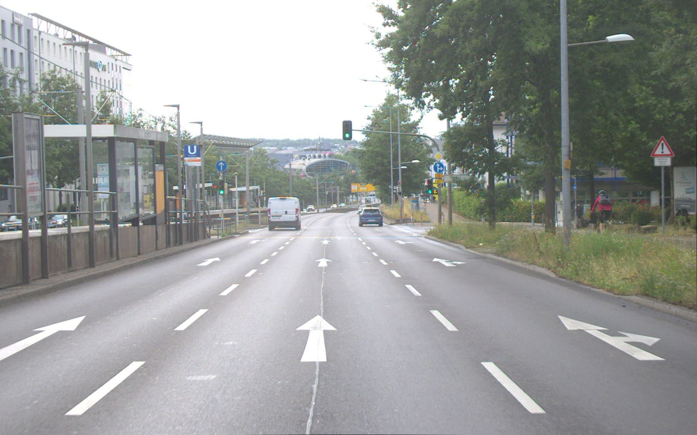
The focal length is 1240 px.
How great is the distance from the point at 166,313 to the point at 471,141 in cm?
3223

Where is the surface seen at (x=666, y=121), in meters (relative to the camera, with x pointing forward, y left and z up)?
(49.49, -12.75, 3.63)

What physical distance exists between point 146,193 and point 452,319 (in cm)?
1998

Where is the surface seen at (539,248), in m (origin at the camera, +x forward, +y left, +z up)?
(33.65, -5.22, -0.95)

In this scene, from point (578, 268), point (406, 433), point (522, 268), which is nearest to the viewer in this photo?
point (406, 433)

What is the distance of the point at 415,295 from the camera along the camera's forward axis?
20722 millimetres

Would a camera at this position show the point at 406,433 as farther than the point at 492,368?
No

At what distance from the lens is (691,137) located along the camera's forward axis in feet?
163

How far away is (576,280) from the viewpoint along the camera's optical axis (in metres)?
24.8

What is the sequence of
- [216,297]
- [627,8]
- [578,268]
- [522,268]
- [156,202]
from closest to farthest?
[216,297] < [578,268] < [522,268] < [627,8] < [156,202]

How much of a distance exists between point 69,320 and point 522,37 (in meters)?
18.4

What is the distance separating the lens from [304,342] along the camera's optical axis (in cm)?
1375

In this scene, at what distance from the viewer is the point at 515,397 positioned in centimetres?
983

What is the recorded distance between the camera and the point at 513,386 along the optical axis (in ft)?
34.3

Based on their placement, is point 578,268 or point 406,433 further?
point 578,268

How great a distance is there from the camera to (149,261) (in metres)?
31.2

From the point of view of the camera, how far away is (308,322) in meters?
16.0

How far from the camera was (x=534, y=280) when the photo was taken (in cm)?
2500

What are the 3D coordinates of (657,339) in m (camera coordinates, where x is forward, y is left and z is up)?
(14.05, -3.51, -1.42)

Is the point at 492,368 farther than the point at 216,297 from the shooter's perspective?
No

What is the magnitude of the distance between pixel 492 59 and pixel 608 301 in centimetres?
1794

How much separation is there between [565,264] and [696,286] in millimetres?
9657

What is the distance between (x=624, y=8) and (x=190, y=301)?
64.3 ft
